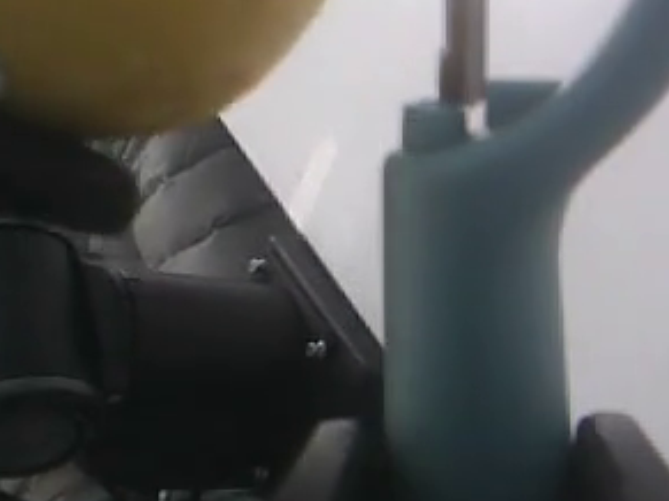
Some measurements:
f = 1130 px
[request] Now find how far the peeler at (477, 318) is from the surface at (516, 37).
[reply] 35.2 cm
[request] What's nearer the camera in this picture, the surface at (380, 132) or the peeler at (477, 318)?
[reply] the peeler at (477, 318)
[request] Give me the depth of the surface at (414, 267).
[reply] 10.5 cm
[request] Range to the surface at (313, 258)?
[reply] 54.3 cm
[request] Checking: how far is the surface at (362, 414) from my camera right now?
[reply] 47.9 cm
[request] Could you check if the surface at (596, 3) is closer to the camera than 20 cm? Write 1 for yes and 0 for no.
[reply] 0
